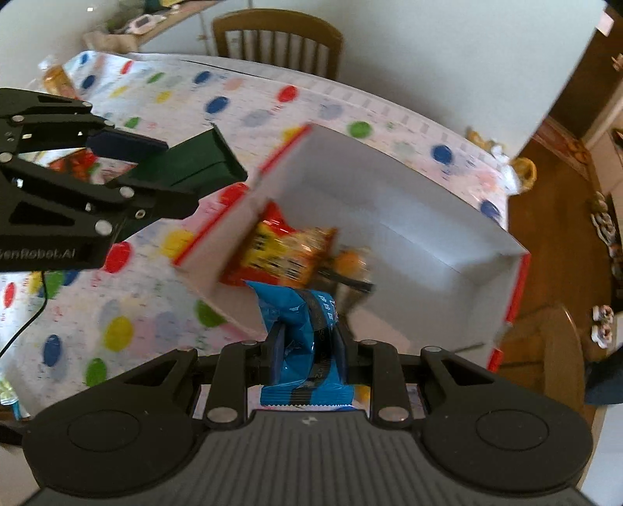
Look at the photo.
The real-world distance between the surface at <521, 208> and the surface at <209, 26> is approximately 69.4 in.
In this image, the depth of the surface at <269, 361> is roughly 3.6 in.
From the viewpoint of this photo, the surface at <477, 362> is 8.6 in away.
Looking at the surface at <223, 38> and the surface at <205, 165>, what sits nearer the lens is the surface at <205, 165>.
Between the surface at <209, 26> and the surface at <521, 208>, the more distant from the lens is the surface at <521, 208>.
